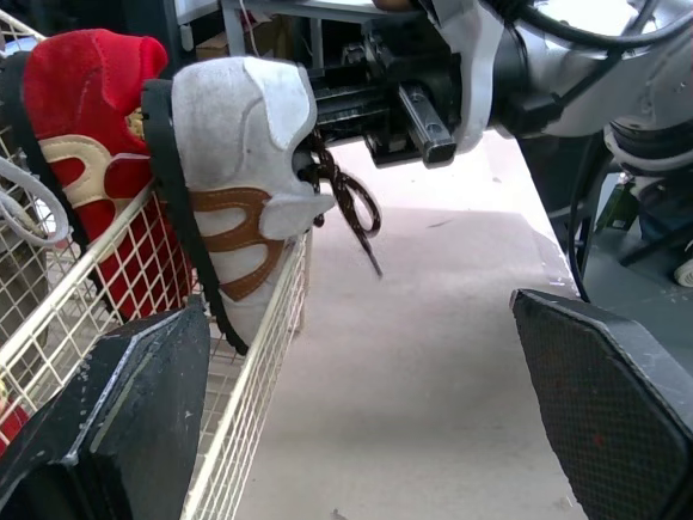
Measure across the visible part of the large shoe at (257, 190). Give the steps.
True size ≈ 7.4 cm
Edges: (176, 226), (330, 159)
Size in the image = √((330 − 176)² + (226 − 159)²) = 168 px
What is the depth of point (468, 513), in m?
0.242
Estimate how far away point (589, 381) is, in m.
0.074
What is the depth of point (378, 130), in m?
0.208
